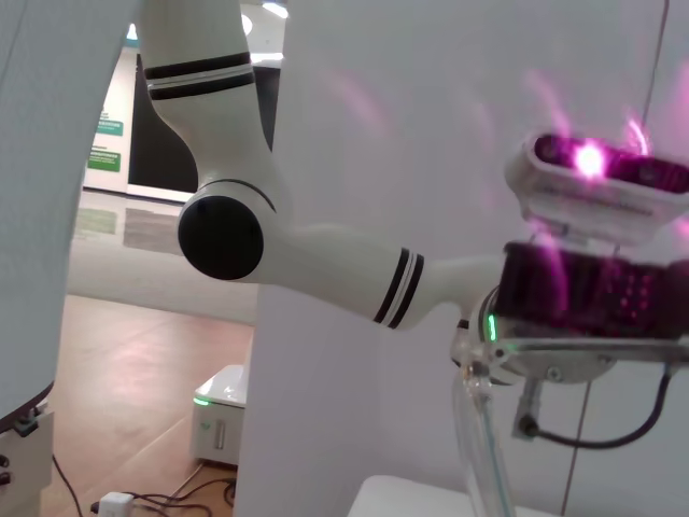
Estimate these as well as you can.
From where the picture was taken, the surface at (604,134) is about 63.3 cm away.
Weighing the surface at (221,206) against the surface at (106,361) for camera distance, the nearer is the surface at (221,206).
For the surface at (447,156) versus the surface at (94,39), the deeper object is the surface at (447,156).
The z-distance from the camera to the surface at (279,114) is 69.1 cm.
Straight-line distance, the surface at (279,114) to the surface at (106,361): 223.5 cm.
